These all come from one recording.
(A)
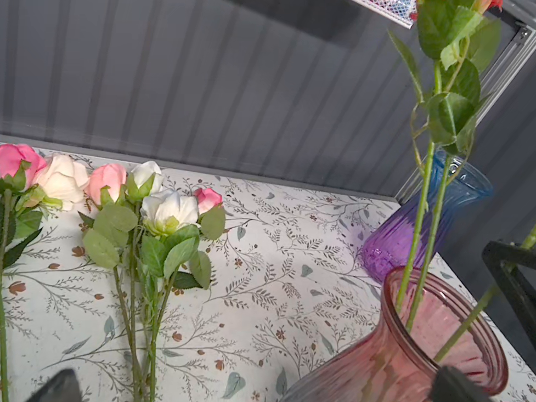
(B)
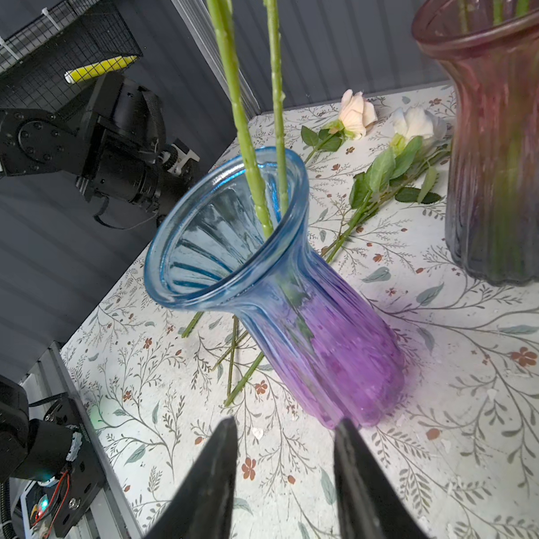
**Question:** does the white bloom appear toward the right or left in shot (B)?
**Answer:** right

